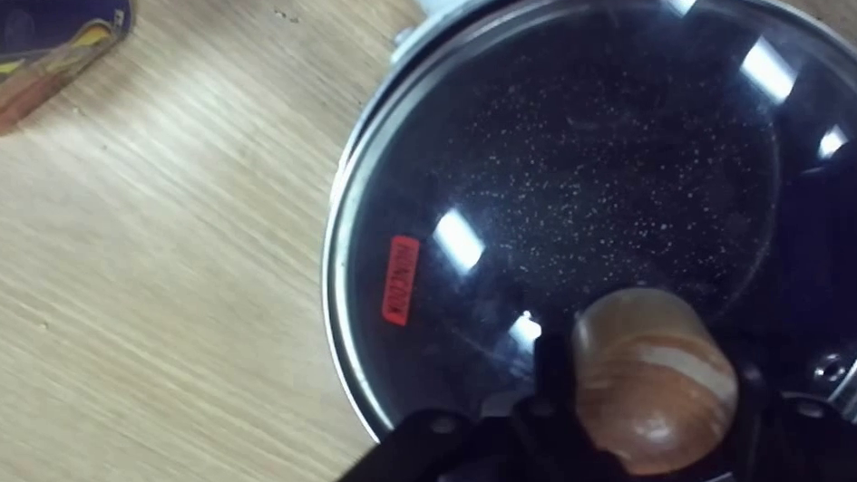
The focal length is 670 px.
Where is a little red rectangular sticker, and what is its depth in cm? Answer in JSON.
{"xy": [405, 247], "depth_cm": 18.2}
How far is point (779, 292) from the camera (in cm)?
19.1
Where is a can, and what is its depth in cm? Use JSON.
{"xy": [31, 23], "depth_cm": 18.3}
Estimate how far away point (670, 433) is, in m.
0.14
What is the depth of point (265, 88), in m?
0.25
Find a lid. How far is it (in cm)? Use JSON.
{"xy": [752, 188], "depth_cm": 18.2}
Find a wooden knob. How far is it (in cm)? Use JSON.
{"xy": [655, 371], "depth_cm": 14.0}
